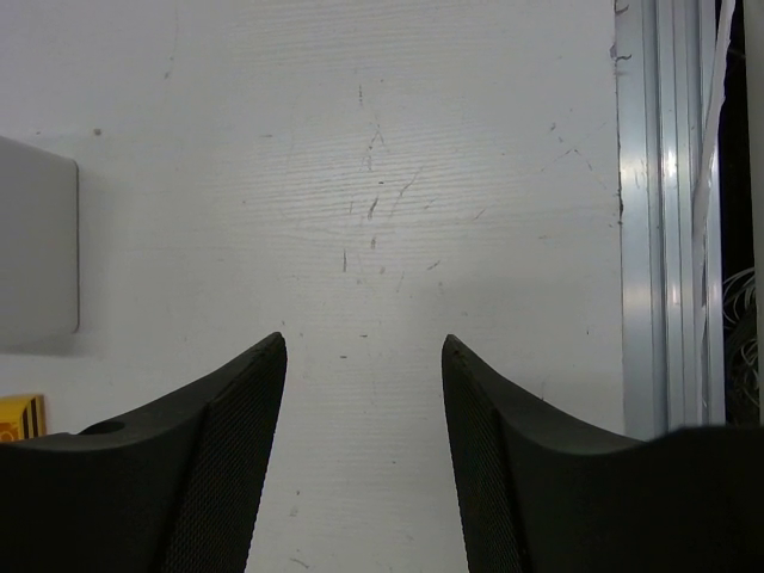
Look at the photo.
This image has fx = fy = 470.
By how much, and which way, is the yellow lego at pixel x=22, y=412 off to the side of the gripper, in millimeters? Left by 283 millimeters.
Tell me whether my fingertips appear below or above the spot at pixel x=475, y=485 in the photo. Above.
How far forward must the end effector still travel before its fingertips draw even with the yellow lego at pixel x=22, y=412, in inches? About 3.0 inches.
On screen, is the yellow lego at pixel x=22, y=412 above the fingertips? No.
